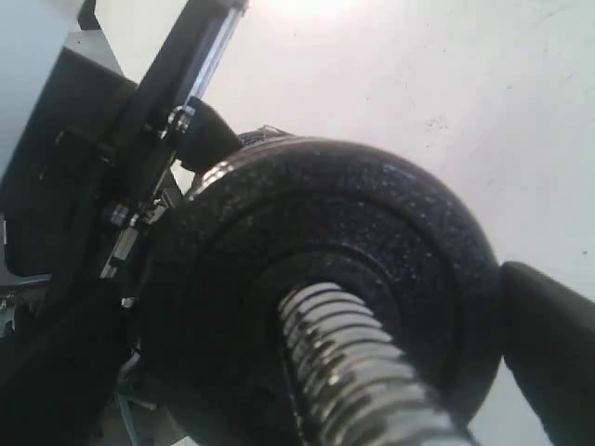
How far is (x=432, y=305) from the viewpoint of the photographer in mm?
97

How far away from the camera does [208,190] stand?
3.43 inches

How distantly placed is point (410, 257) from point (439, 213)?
0.011m

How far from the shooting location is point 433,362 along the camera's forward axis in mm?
99

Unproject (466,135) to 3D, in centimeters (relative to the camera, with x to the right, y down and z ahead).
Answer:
(8.6, -3.5, 23.3)

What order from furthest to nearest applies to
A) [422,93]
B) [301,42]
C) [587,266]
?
[301,42]
[422,93]
[587,266]

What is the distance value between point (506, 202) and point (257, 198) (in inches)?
6.38

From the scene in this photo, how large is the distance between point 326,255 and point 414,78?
0.200m

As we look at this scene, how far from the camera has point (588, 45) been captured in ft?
0.630

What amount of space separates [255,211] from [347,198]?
0.060ft

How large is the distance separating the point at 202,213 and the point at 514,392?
177 millimetres

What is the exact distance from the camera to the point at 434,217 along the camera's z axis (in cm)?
9.2

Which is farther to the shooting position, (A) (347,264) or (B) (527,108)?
(B) (527,108)

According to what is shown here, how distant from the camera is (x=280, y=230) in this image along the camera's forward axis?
90 millimetres

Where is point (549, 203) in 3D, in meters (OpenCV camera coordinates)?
(0.108, 0.000, 0.197)

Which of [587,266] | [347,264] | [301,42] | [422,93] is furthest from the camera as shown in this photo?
[301,42]

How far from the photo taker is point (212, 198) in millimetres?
87

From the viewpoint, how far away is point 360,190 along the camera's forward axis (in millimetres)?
90

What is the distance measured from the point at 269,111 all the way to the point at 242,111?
0.046 m

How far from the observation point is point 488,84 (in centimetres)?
22.6

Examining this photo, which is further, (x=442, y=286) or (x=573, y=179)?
(x=573, y=179)

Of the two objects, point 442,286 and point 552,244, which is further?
point 552,244

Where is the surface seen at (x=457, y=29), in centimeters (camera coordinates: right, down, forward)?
(8.5, -9.3, 24.4)
